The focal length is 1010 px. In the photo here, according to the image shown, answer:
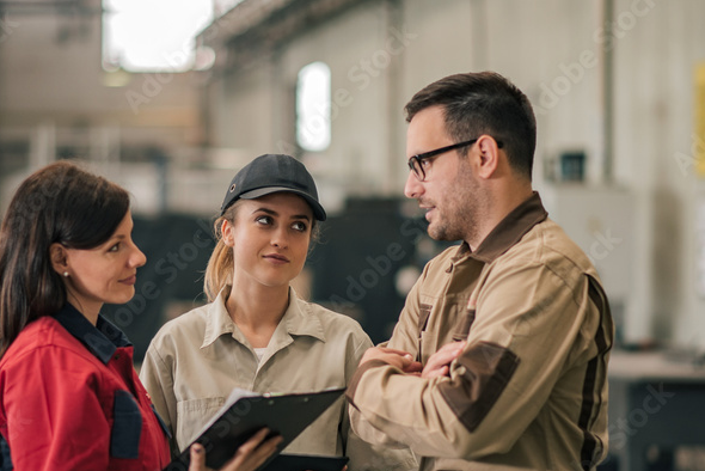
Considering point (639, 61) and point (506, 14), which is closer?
point (639, 61)

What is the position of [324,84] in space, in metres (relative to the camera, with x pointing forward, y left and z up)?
(19.01, 0.54, 2.82)

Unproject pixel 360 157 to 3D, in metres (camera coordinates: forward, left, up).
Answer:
(17.26, -0.12, 1.32)

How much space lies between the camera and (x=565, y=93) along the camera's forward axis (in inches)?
461

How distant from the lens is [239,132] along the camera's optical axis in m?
23.4

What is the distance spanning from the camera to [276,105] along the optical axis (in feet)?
68.8

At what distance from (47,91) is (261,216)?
75.5 feet

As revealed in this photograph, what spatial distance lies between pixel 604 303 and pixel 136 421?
0.84m

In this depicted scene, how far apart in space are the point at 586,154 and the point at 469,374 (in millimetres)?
9107

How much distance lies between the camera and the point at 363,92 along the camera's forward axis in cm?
1716

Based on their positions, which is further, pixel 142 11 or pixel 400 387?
pixel 142 11

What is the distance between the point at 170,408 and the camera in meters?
2.16

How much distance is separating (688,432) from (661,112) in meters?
5.18

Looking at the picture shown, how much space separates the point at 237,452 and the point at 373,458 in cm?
58

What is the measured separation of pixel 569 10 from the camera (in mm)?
11577

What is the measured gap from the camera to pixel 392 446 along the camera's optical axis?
1.96 metres

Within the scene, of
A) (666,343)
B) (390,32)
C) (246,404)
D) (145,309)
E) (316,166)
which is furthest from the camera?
(316,166)

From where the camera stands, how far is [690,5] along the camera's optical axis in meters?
9.88

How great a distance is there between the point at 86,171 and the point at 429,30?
13.5 meters

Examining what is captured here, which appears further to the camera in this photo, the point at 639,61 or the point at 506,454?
the point at 639,61

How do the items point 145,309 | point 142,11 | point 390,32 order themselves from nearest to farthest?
point 145,309 < point 390,32 < point 142,11

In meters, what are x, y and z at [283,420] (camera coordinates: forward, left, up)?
(1.72, 0.12, -0.32)

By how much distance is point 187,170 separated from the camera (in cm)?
1567
